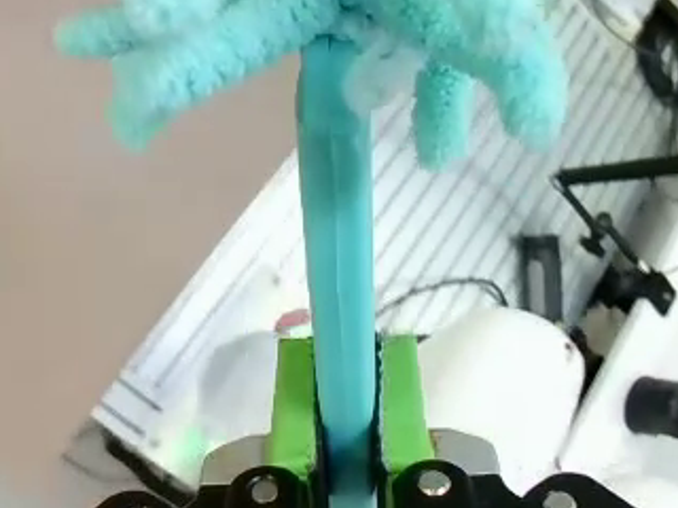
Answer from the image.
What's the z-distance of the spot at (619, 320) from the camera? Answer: 38.7 inches
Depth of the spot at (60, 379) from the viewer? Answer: 22.6 inches
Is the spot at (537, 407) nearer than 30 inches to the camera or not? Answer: yes
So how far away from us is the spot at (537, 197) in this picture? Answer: 39.6 inches
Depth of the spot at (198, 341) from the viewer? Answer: 30.8 inches
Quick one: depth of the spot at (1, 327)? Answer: 21.7 inches
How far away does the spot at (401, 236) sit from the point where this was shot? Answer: 35.4 inches
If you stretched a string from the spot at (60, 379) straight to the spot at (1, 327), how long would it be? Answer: 2.5 inches
